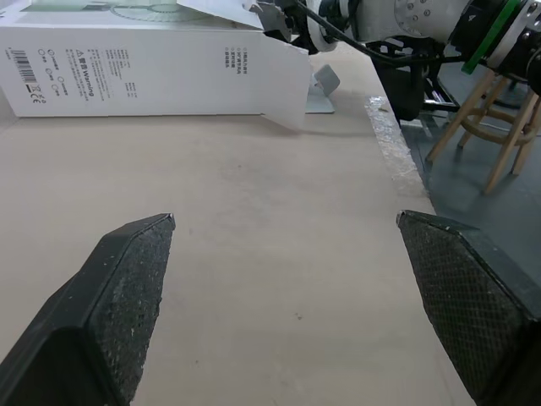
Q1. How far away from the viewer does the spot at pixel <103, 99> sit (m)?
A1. 0.317m

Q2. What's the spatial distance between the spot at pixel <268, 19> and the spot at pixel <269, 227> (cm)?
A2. 20.9cm

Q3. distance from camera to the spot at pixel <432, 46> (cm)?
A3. 30.6cm

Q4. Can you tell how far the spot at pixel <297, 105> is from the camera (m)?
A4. 0.329m

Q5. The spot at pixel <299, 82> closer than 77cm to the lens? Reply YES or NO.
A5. YES

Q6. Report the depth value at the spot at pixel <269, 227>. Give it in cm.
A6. 23.7cm

